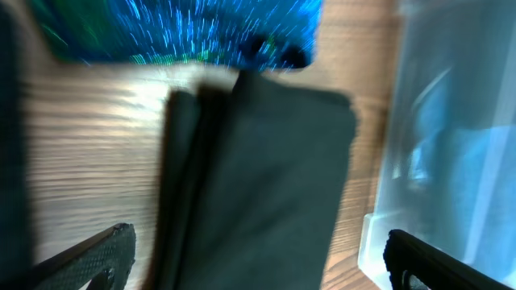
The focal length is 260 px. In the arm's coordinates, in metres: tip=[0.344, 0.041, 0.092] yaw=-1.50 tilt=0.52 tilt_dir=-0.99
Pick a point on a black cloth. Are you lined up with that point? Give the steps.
Black cloth: pixel (247, 210)
Where the gripper would land: (212, 188)
Offset right in the image ~ 0.020 m
Offset up in the image ~ -0.017 m
Image right, in the arm's axes = (cos(yaw), sin(yaw)) = (cos(-1.50), sin(-1.50)) = (0.071, -0.997)
Image up, in the arm's axes = (-sin(yaw), cos(yaw)) = (0.997, 0.071)
Move = offset right * image right + offset up * image up = 0.020 * (0.071, -0.997) + (-0.017) * (0.997, 0.071) = (-0.016, -0.021) m
Target = tip + move = (0.344, 0.041) + (-0.016, -0.021) = (0.328, 0.020) m
Length of the move = sqrt((-0.016)**2 + (-0.021)**2) = 0.026 m
Lined up (within 0.02 m)? 0.026 >= 0.02, so no
